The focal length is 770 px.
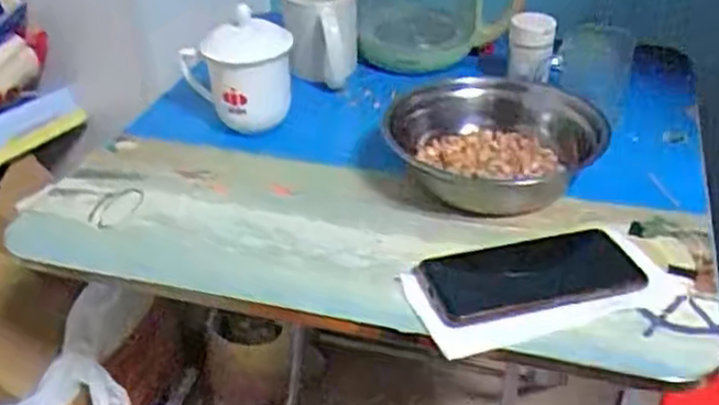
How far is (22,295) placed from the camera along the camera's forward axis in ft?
2.802

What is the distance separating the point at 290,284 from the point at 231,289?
4.6 cm

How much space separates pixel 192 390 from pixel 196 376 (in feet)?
0.069

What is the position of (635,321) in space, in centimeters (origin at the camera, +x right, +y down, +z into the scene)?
(20.4, 8.8, 56.8)

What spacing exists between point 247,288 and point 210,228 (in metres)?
0.085

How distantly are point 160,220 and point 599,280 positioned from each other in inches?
14.64

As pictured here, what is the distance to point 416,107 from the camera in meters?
0.748

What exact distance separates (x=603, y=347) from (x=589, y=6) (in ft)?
1.703

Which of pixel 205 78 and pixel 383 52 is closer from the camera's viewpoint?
pixel 205 78

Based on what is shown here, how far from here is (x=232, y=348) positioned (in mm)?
1048

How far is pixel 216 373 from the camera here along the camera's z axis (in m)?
1.067

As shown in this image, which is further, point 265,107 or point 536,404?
point 536,404

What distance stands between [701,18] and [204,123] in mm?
563

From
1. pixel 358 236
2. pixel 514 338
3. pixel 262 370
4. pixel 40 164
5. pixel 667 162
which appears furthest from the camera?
pixel 262 370

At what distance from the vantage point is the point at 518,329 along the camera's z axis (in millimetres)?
555

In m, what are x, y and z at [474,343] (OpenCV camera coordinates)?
(0.081, 0.100, 0.547)

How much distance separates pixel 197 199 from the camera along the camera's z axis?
70.4 cm

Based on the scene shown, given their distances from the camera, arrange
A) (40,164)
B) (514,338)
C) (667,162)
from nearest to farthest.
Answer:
1. (514,338)
2. (667,162)
3. (40,164)

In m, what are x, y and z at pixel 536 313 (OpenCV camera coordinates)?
(0.131, 0.082, 0.571)

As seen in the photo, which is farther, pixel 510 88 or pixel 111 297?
pixel 111 297

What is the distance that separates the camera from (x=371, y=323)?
1.890 ft

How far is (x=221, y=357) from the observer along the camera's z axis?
105.6 centimetres

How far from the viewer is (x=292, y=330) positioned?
1.025m
